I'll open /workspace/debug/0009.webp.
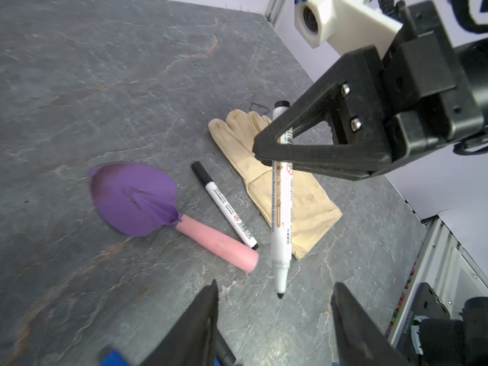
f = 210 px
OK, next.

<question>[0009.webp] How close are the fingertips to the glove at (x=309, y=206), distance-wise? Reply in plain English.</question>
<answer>0.260m.</answer>
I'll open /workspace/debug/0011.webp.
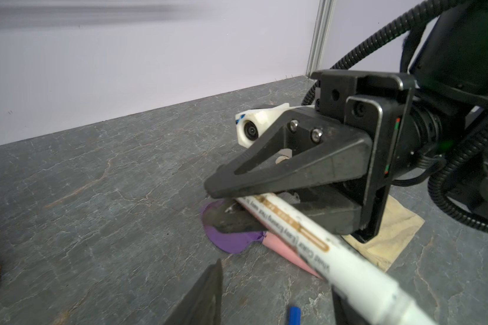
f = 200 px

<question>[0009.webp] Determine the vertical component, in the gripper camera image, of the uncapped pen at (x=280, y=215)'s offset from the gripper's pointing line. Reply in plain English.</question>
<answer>0.009m up in the tool frame.</answer>
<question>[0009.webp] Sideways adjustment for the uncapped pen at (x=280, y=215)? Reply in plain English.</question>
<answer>0.008m to the right, approximately.</answer>
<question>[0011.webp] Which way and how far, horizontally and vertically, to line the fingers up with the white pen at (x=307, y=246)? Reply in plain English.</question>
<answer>Shift it 0.013m to the right and 0.031m up.</answer>
